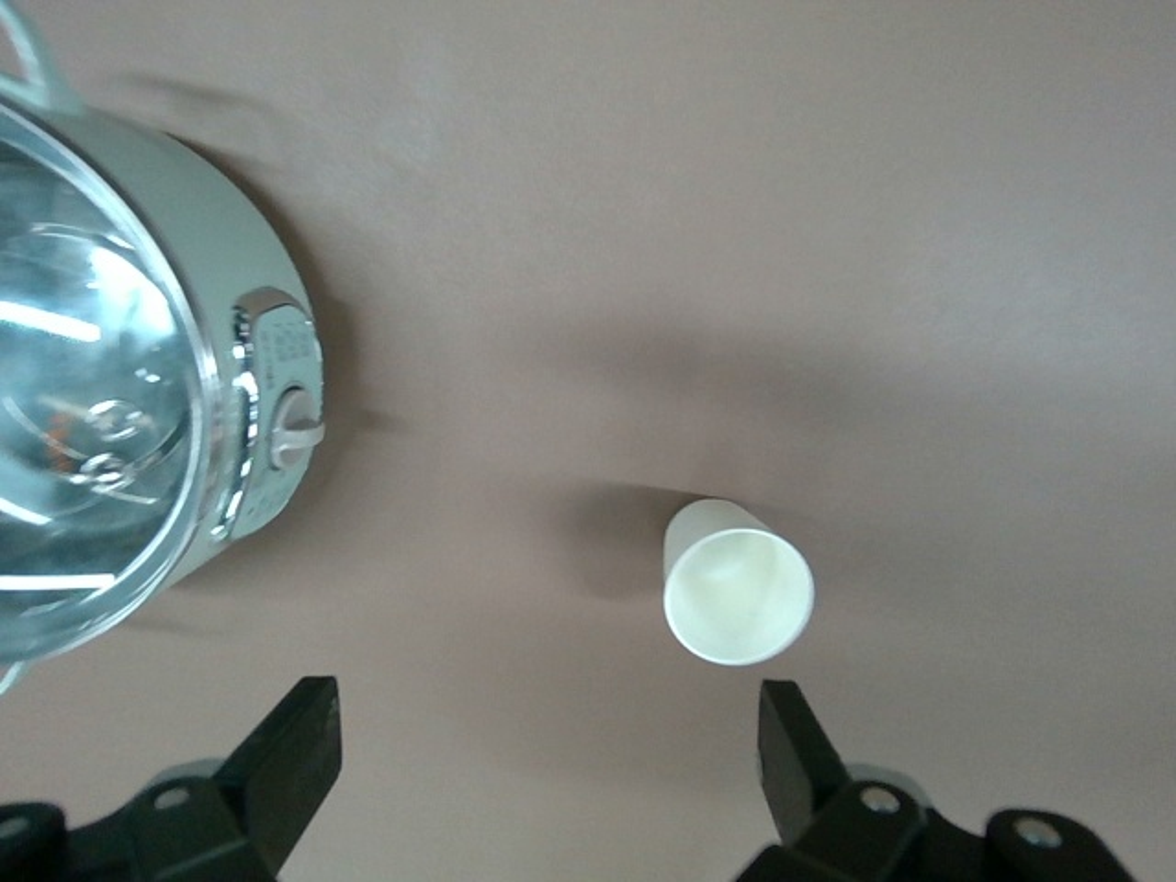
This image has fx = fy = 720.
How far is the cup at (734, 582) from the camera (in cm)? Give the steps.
Physical size ≈ 7.6 cm
Opposite edges: (666, 582), (813, 582)
Apparent size = 813 - 666 = 147 px
Depth = focal length · physical size / apparent size = 720 · 7.6 / 147 = 37.2 cm
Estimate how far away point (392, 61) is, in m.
0.376
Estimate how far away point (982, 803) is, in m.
0.506
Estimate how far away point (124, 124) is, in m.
0.321
